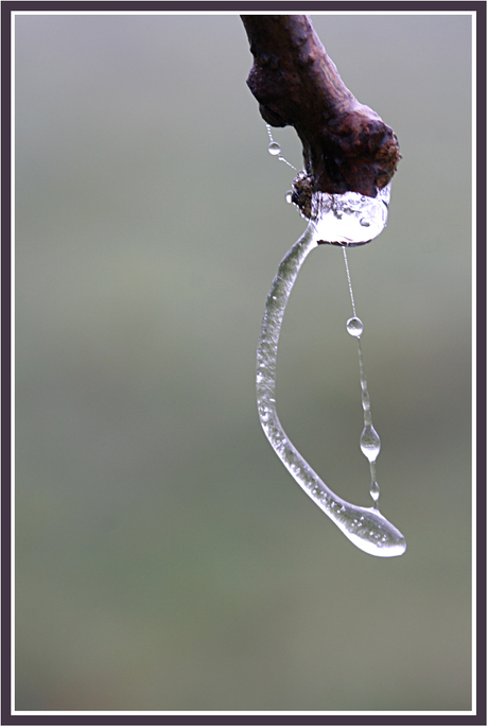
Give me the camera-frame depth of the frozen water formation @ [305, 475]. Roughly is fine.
approx. 8 centimetres
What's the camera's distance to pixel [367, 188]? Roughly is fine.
approx. 7 centimetres
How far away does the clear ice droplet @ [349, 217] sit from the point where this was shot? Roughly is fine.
approx. 7 centimetres
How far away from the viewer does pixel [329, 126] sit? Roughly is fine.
approx. 7 centimetres
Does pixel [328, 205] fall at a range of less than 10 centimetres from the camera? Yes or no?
yes
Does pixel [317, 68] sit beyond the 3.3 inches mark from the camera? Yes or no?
no
